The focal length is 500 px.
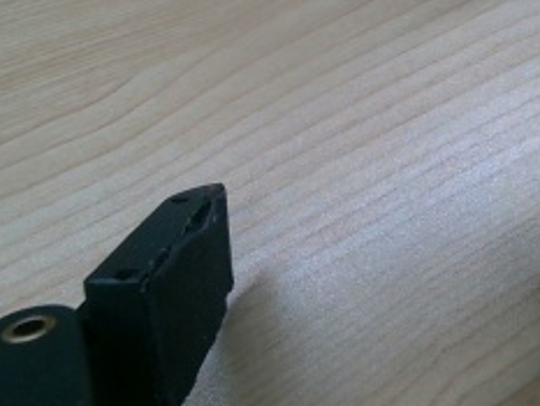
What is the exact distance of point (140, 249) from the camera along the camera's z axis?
7.4 cm

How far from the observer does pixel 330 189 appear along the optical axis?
0.118 m

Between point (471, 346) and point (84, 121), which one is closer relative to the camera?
point (471, 346)

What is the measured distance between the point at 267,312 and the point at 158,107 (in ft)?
0.216

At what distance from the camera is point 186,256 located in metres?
0.076

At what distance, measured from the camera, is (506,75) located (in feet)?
0.408

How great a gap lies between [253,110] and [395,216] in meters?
0.048

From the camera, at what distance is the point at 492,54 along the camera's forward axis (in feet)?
0.422

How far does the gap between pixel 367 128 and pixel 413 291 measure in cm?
4.4

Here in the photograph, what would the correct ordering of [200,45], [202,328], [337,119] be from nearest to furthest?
[202,328]
[337,119]
[200,45]

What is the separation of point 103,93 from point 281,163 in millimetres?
58

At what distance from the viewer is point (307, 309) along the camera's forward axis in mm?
106

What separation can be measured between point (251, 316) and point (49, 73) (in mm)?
98

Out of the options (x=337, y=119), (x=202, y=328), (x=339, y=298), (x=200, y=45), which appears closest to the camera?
(x=202, y=328)

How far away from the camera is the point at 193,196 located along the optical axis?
0.295 ft

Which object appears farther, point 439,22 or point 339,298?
point 439,22

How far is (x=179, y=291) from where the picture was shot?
74 mm

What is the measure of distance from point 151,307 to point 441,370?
0.191 feet

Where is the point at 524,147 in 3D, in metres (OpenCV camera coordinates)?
(0.061, -0.013, 0.113)

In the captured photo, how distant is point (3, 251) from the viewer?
0.419 feet

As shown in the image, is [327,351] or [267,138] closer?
[327,351]

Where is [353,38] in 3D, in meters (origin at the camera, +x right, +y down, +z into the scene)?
(0.024, -0.047, 0.141)

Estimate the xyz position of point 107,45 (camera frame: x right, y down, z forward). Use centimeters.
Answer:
(-4.7, -4.7, 15.7)
